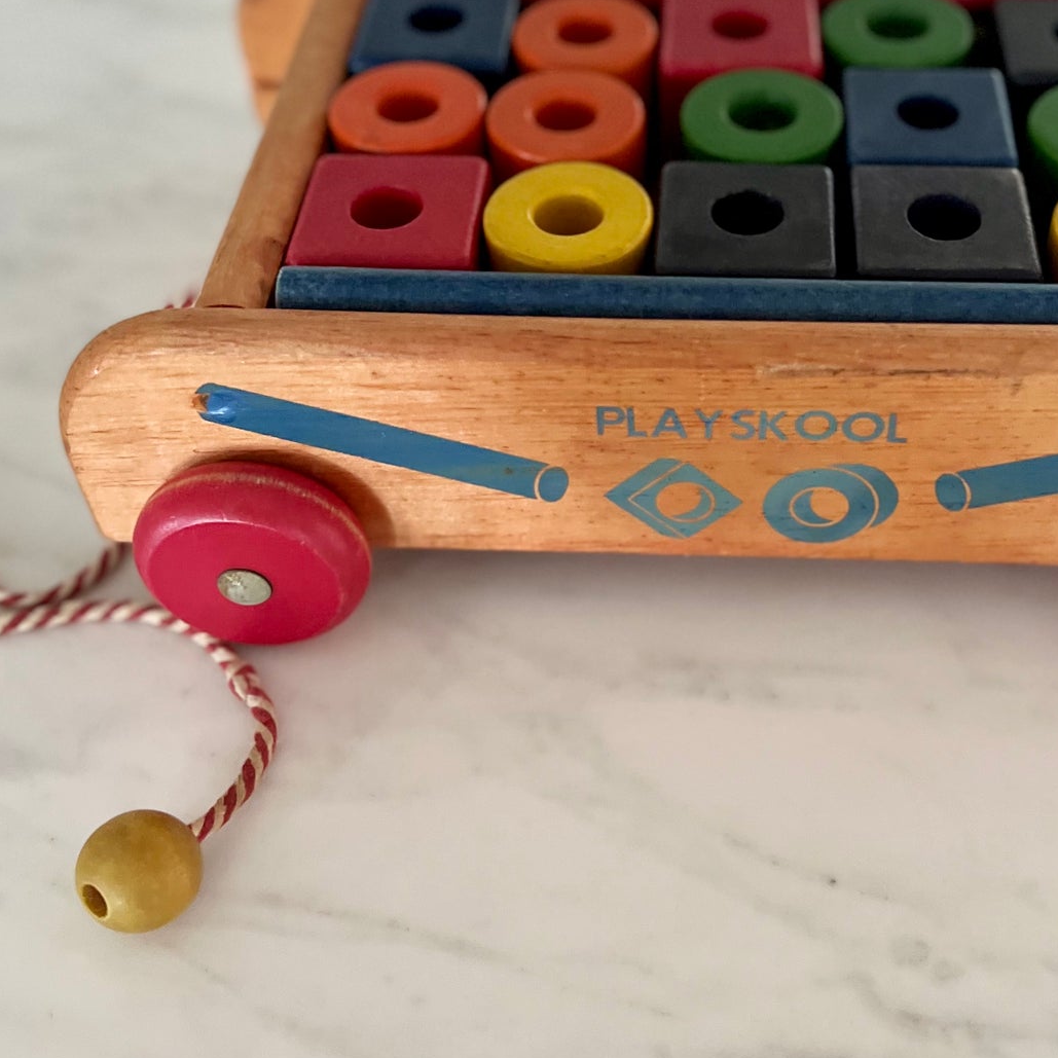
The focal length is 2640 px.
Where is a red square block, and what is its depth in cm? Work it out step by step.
Location: (392, 213)
Edges: (294, 224), (484, 203)
Span in pixels = √((484 − 294)² + (224 − 203)²) = 191 px
Actual span ≈ 4.5 cm
Distance from the camera = focal length × actual span / span in pixels = 2640 × 4.5 / 191 = 62.2 cm
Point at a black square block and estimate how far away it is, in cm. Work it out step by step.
Location: (942, 222)
Edges: (852, 211), (1031, 234)
Span in pixels = √((1031 − 852)² + (234 − 211)²) = 180 px
Actual span ≈ 4.2 cm
Distance from the camera = focal length × actual span / span in pixels = 2640 × 4.2 / 180 = 61.6 cm
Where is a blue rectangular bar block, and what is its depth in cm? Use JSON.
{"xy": [742, 298], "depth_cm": 59.1}
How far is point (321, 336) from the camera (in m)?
0.579
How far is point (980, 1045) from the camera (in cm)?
56.0
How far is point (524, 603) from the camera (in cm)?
64.3
